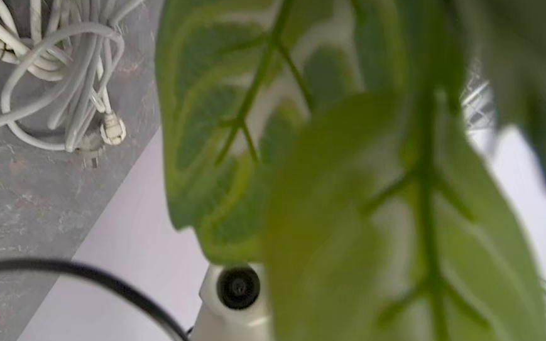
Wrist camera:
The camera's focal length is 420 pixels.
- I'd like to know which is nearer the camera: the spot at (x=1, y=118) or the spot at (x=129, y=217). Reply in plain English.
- Checking the spot at (x=1, y=118) against the spot at (x=129, y=217), the one with less depth is the spot at (x=1, y=118).
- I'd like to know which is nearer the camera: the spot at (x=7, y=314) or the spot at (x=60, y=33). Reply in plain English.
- Checking the spot at (x=7, y=314) against the spot at (x=60, y=33), the one with less depth is the spot at (x=60, y=33).
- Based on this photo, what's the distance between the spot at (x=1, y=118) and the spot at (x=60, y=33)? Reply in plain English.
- Straight-line distance, the spot at (x=1, y=118) to the spot at (x=60, y=33): 0.072 metres.
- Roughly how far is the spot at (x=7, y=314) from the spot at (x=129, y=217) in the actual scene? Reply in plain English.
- The segment joining the spot at (x=7, y=314) and the spot at (x=129, y=217) has a length of 0.250 metres.
